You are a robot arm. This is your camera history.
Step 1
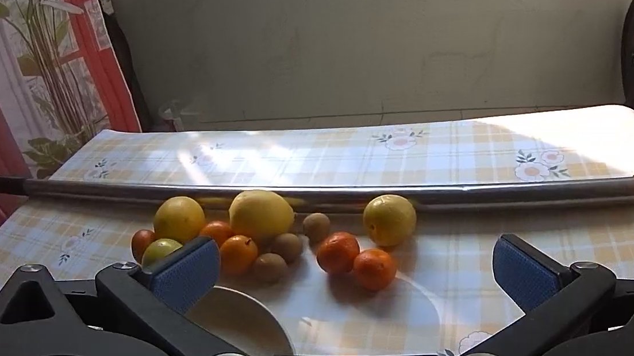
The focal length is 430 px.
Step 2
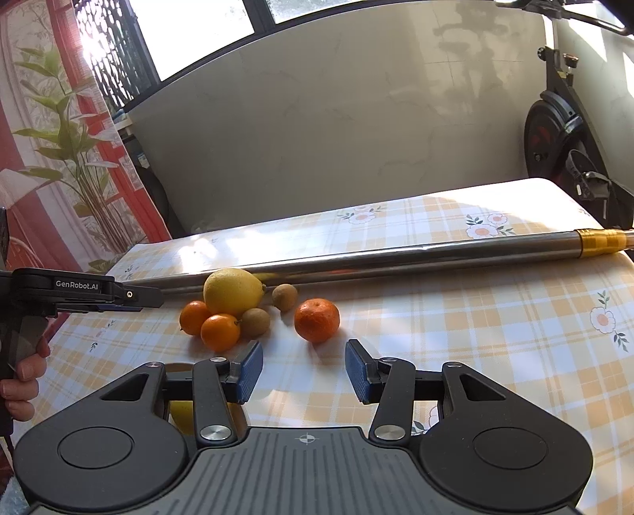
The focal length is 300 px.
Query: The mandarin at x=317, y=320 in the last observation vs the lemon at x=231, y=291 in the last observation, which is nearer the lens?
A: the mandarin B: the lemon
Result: A: the mandarin
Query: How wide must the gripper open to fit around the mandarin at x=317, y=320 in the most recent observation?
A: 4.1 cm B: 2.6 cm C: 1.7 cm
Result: A: 4.1 cm
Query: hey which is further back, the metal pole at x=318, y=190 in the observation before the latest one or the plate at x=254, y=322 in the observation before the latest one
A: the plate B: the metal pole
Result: B: the metal pole
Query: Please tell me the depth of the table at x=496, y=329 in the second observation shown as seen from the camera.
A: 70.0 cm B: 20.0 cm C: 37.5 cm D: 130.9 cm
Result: B: 20.0 cm
